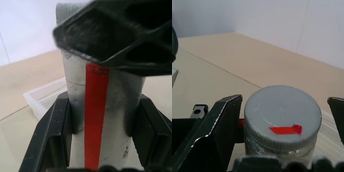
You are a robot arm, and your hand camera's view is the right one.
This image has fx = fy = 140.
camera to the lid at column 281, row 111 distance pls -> 7.4 centimetres
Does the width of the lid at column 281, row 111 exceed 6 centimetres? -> no
